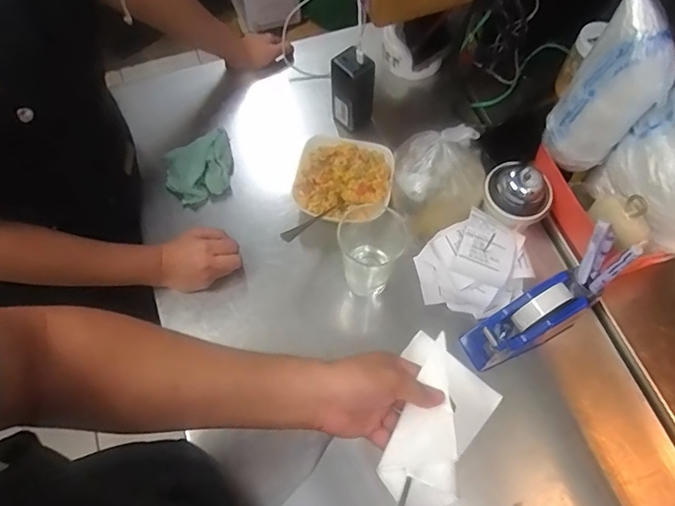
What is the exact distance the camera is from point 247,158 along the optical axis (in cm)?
93.2

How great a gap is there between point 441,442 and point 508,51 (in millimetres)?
615

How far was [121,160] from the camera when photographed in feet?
2.47

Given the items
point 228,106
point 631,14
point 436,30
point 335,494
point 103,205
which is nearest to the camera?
point 631,14

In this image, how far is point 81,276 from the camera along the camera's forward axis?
65.5cm

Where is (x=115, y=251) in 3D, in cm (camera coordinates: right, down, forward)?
(-27.8, -0.1, 65.1)

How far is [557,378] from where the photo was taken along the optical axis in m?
0.69

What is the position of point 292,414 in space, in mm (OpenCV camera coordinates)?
(-39, 142, 446)

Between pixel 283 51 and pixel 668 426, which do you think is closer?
pixel 668 426

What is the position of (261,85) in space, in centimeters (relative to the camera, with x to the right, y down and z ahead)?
(-14.0, -30.8, 93.9)

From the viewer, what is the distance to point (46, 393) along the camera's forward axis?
1.253ft

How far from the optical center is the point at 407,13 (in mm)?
737

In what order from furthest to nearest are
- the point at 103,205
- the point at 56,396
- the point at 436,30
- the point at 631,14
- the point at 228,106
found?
the point at 228,106
the point at 436,30
the point at 103,205
the point at 631,14
the point at 56,396

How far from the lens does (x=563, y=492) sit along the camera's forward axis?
0.62 m

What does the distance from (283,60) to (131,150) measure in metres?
0.33

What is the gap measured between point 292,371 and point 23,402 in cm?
19.9

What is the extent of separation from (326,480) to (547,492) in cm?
28.0

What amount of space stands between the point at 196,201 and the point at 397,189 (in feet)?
1.04

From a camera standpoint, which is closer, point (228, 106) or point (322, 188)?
point (322, 188)

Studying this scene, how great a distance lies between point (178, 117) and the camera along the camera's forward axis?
87.8 centimetres

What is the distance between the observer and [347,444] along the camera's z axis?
2.032ft

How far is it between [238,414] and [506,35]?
67.7 cm

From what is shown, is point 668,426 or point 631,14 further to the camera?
point 668,426
